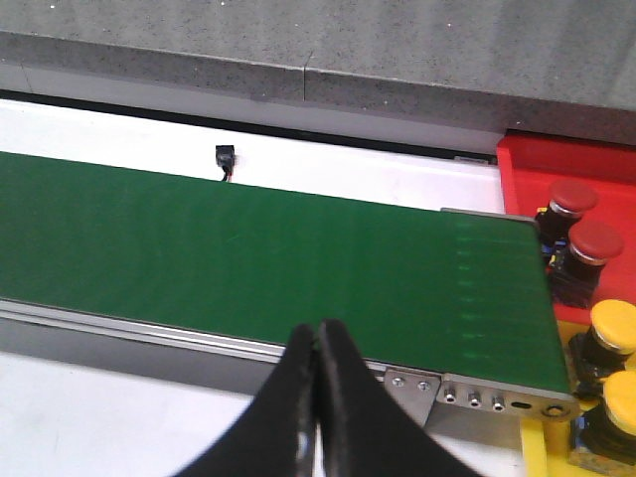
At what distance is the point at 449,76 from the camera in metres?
0.51

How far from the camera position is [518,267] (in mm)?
359

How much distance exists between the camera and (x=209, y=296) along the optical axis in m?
0.33

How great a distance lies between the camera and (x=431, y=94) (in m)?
0.51

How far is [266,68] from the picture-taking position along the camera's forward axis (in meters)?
0.52

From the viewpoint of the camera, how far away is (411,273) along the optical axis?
352 millimetres

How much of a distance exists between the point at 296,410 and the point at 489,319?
27.8 cm

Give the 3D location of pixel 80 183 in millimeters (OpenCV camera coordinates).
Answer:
(-197, -37, 415)

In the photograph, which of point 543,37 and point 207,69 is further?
point 543,37

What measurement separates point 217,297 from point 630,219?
422mm

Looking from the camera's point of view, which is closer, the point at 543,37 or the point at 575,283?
the point at 575,283

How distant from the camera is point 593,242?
366 millimetres

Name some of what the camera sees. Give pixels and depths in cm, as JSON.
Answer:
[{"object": "red tray", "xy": [537, 160], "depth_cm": 54.1}, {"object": "yellow tray", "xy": [533, 453], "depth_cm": 30.4}]

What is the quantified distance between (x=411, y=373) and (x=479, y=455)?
0.291 ft

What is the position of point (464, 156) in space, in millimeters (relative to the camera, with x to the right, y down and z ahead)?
(174, -82, 569)

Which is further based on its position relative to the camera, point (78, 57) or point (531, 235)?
point (78, 57)

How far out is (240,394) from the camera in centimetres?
35.8

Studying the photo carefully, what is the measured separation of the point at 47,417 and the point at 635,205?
56.9cm
